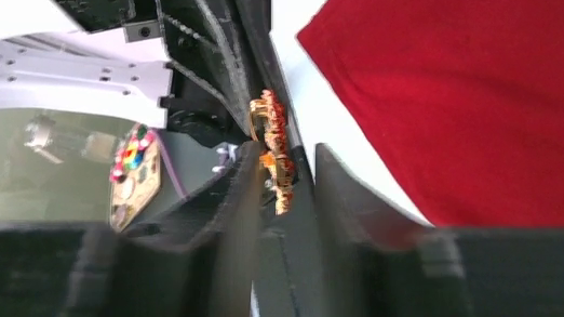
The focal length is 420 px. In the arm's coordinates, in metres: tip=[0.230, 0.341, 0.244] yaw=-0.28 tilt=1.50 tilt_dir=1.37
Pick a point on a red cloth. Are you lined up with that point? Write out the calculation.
Red cloth: pixel (471, 43)
Where the gripper would land, going straight down: (287, 149)
Gap right in the picture ≈ -0.002 m
Gap up in the picture ≈ 0.172 m
Picture right, in the arm's axes = (cos(yaw), sin(yaw)) = (cos(-0.28), sin(-0.28)) = (0.961, -0.276)
Picture up, in the arm's axes = (-sin(yaw), cos(yaw)) = (0.276, 0.961)
Move = gap right × picture right + gap up × picture up = -0.002 × (0.961, -0.276) + 0.172 × (0.276, 0.961) = (0.046, 0.166) m
Goal = tip + move = (0.230, 0.341) + (0.046, 0.166) = (0.276, 0.507) m
Length of the move = √(0.046² + 0.166²) = 0.172 m
Lined up (within 0.02 m)? 0.172 ≥ 0.02, so no
